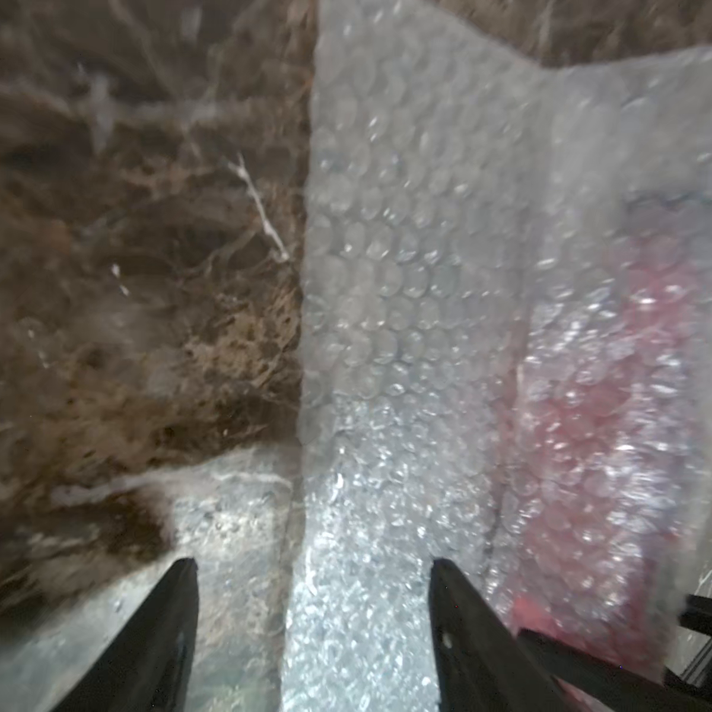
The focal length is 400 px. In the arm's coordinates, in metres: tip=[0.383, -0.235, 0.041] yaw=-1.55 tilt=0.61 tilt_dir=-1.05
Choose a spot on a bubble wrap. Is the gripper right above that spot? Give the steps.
Bubble wrap: at (477, 389)
Going straight down, the gripper lands at: (266, 524)
Gap right in the picture ≈ 0.090 m
Gap up in the picture ≈ 0.026 m
Picture right, in the arm's axes = (cos(yaw), sin(yaw)) = (cos(-1.55), sin(-1.55)) = (0.021, -1.000)
Picture up, in the arm's axes = (-sin(yaw), cos(yaw)) = (1.000, 0.021)
Move = gap right * picture right + gap up * picture up = 0.090 * (0.021, -1.000) + 0.026 * (1.000, 0.021) = (0.028, -0.089) m
Goal = tip + move = (0.383, -0.235) + (0.028, -0.089) = (0.411, -0.324) m
Length of the move = sqrt(0.028^2 + (-0.089)^2) = 0.093 m
Lined up (within 0.02 m)? 0.093 >= 0.02, so no
